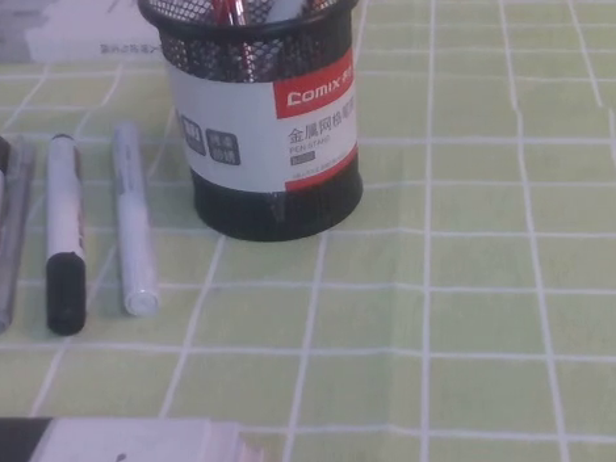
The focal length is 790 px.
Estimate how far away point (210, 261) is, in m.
0.354
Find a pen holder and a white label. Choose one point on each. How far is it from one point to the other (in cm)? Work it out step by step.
Pen holder: pixel (263, 92), depth ≈ 31.6 cm
White label: pixel (277, 137), depth ≈ 33.0 cm
Difference across the image ≈ 1.5 cm
Depth difference = 33.0 - 31.6 = 1.4 cm
Straight-line distance = sqrt(difference across the image^2 + depth difference^2) = sqrt(1.5^2 + 1.4^2) = 2.1 cm
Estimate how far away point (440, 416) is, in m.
0.285
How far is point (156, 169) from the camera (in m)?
0.411
